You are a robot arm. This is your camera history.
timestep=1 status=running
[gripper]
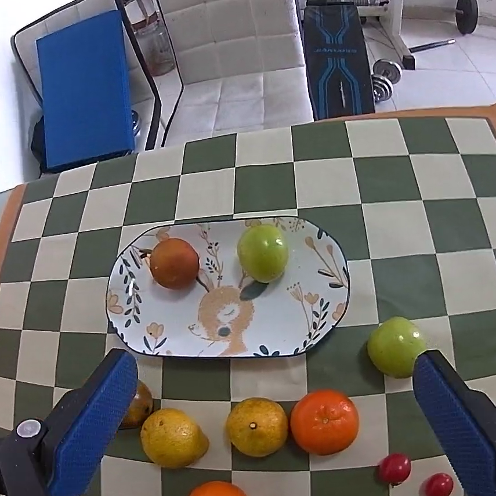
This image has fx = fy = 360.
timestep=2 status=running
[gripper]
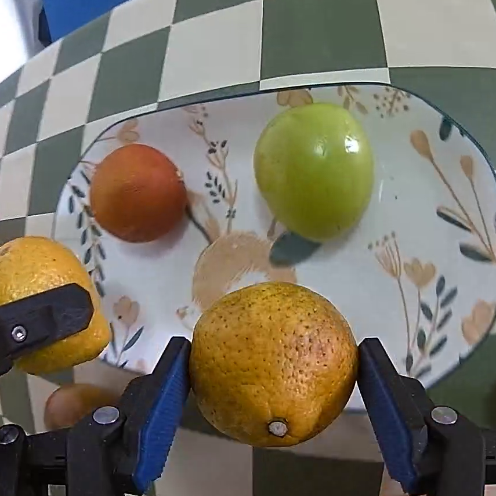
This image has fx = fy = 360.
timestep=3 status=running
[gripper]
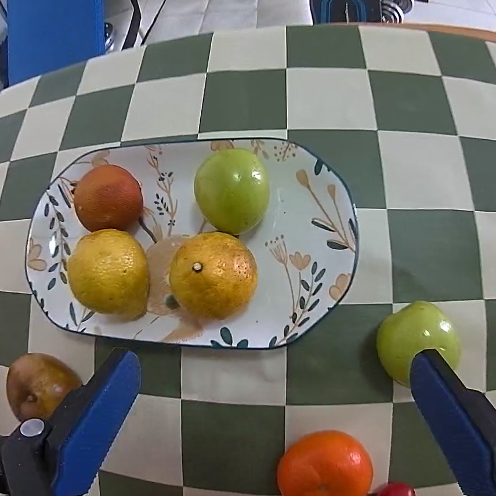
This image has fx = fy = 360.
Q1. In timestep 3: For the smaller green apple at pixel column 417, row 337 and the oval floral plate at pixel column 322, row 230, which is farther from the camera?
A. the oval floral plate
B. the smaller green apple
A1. A

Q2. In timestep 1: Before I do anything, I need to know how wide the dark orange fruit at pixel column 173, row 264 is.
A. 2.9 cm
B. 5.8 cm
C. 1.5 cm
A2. B

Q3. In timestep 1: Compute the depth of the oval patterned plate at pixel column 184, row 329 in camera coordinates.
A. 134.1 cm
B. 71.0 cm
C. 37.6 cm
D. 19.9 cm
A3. C

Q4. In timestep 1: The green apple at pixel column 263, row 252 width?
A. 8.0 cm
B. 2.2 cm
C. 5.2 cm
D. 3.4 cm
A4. C

